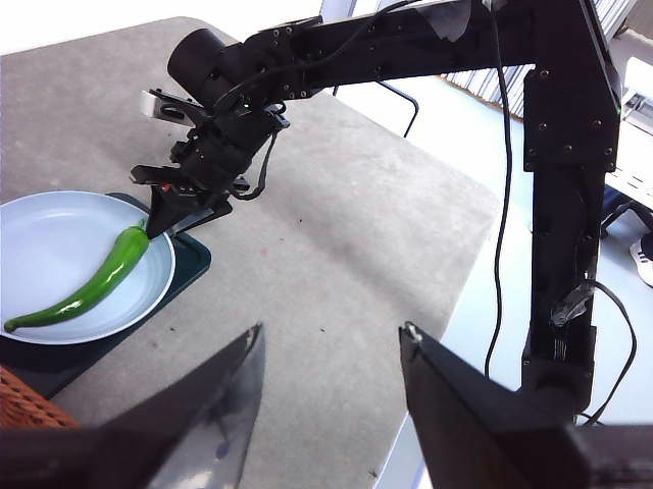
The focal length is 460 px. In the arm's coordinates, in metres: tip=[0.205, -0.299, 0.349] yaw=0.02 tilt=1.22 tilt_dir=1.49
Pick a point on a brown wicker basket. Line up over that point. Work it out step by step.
Brown wicker basket: at (15, 409)
Spot straight below the gripper: below the image
Gap right in the image ≈ -0.174 m
Gap up in the image ≈ 0.110 m
Image right, in the arm's axes = (cos(yaw), sin(yaw)) = (cos(0.02), sin(0.02)) = (1.000, 0.020)
Image up, in the arm's axes = (-sin(yaw), cos(yaw)) = (-0.020, 1.000)
Move = gap right · image right + gap up · image up = -0.174 · (1.000, 0.020) + 0.110 · (-0.020, 1.000) = (-0.176, 0.107) m
Goal = tip + move = (0.205, -0.299) + (-0.176, 0.107) = (0.029, -0.192) m
Distance to move = √((-0.176)² + 0.107²) = 0.206 m
Lined up before moving (within 0.02 m)? 0.206 ≥ 0.02, so no
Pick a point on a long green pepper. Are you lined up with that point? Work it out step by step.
Long green pepper: at (93, 286)
Spot straight below the gripper: below the image
Gap right in the image ≈ -0.170 m
Gap up in the image ≈ 0.253 m
Image right, in the arm's axes = (cos(yaw), sin(yaw)) = (cos(0.02), sin(0.02)) = (1.000, 0.020)
Image up, in the arm's axes = (-sin(yaw), cos(yaw)) = (-0.020, 1.000)
Move = gap right · image right + gap up · image up = -0.170 · (1.000, 0.020) + 0.253 · (-0.020, 1.000) = (-0.175, 0.250) m
Goal = tip + move = (0.205, -0.299) + (-0.175, 0.250) = (0.030, -0.049) m
Distance to move = √((-0.175)² + 0.250²) = 0.305 m
Lined up (within 0.02 m)? 0.305 ≥ 0.02, so no
